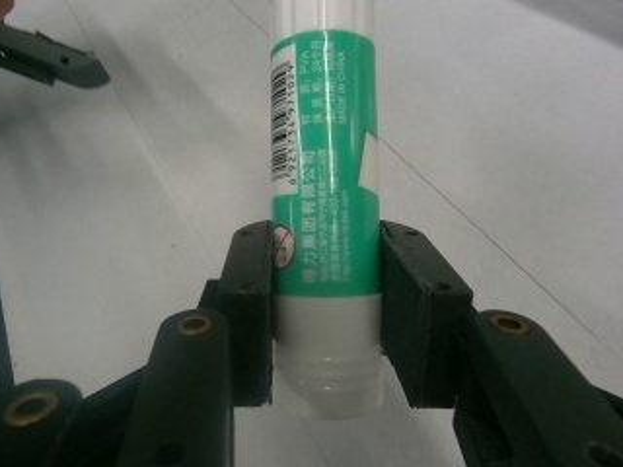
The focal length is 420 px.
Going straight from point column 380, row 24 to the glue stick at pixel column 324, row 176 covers 6.8 in.
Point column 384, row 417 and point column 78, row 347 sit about 5.4 in from each other.
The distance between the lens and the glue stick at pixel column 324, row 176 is 3.3 in.
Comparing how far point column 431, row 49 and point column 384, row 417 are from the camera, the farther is point column 431, row 49.
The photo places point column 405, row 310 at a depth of 3.1 in.
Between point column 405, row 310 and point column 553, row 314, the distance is 3.5 in.
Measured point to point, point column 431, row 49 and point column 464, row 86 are 1.1 in apart.
